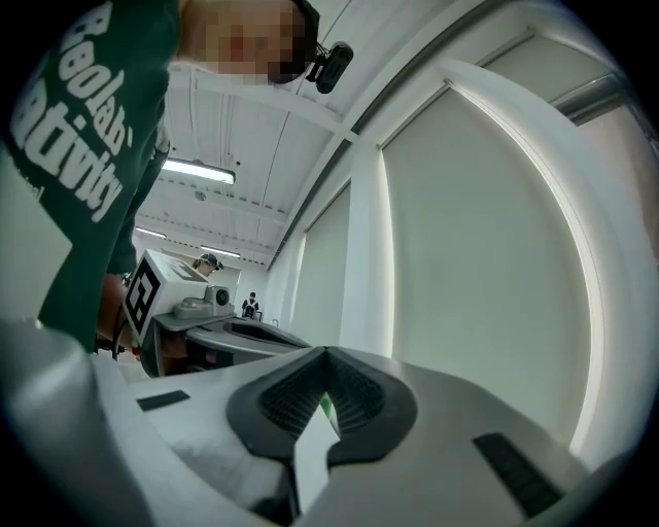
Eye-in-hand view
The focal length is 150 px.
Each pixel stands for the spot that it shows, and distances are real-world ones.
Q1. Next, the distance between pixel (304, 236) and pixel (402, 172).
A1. 1.727m

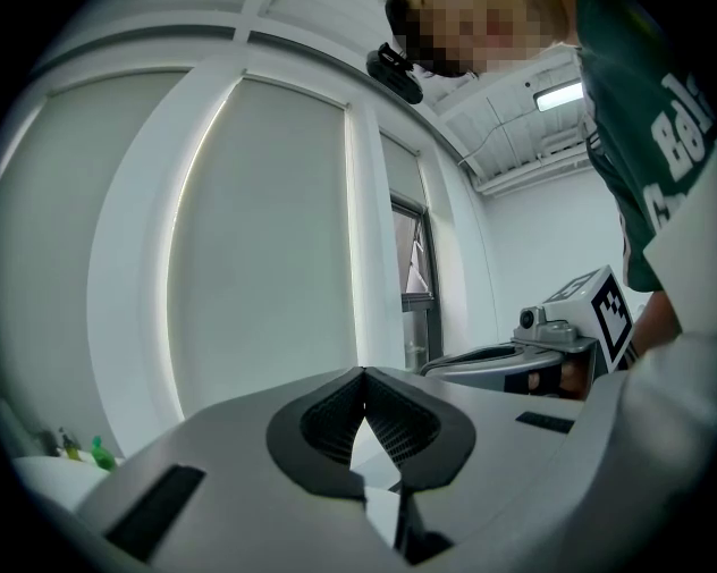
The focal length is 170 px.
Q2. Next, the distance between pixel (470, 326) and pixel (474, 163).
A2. 1.776m

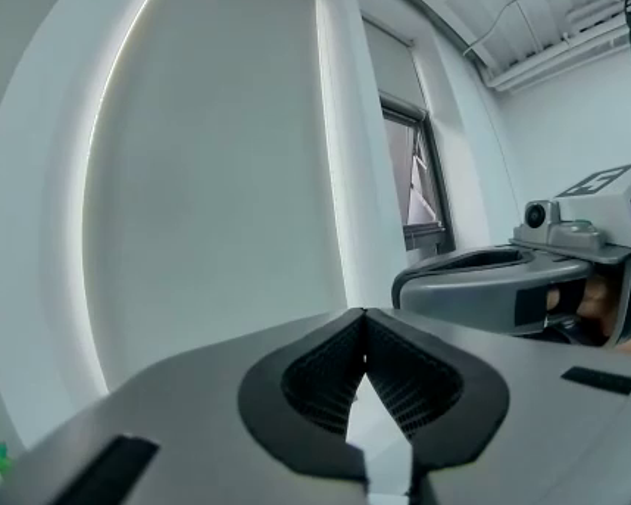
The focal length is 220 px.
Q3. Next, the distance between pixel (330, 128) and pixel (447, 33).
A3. 1.582m

